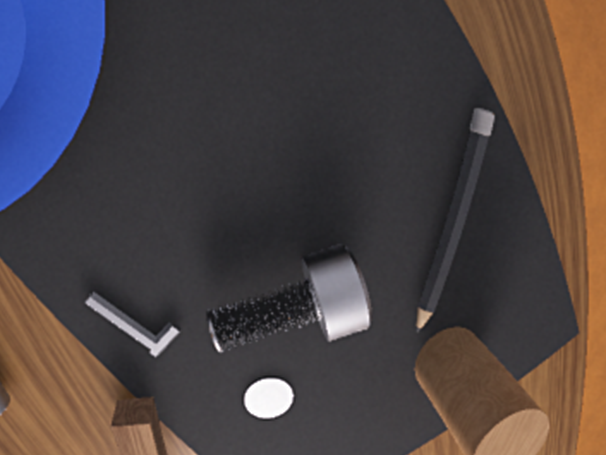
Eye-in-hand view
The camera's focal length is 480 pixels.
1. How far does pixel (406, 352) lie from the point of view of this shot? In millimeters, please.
245
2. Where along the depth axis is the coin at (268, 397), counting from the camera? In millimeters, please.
234
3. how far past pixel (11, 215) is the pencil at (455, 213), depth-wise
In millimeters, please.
34
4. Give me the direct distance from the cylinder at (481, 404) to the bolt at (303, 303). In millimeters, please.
91
